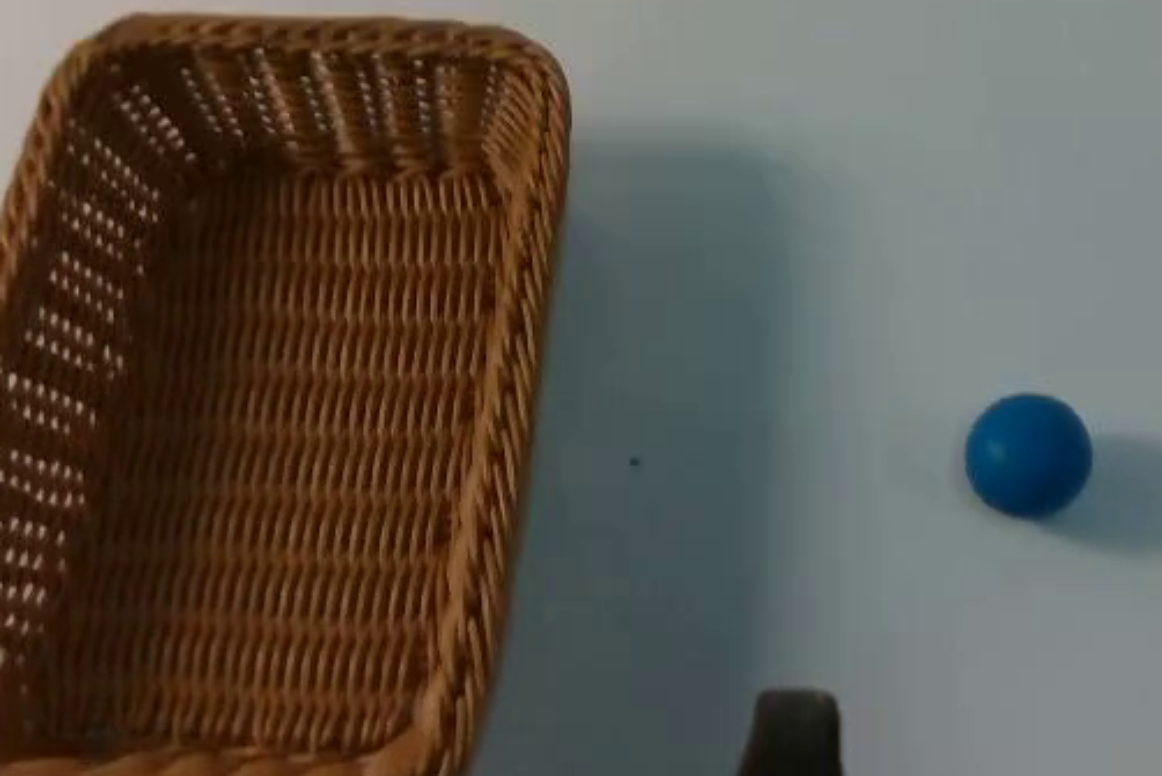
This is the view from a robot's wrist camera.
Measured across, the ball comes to 44 mm.
